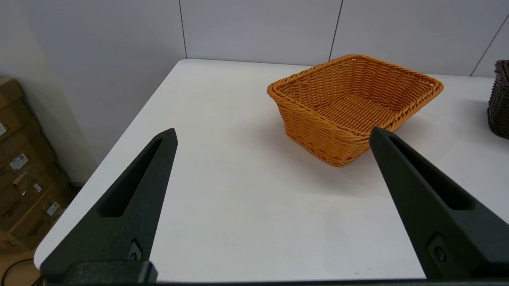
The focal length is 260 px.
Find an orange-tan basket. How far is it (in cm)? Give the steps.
Pixel: (354, 107)
Endpoints: (287, 134), (419, 72)
Span in pixels = sqrt((419 - 287)^2 + (134 - 72)^2) = 146 px
Physical span: about 27.2 cm
Depth = focal length * physical span / span in pixels = 260 * 27.2 / 146 = 48.4 cm
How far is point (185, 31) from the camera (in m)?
0.67
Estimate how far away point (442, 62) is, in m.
0.70
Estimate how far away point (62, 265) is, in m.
0.06
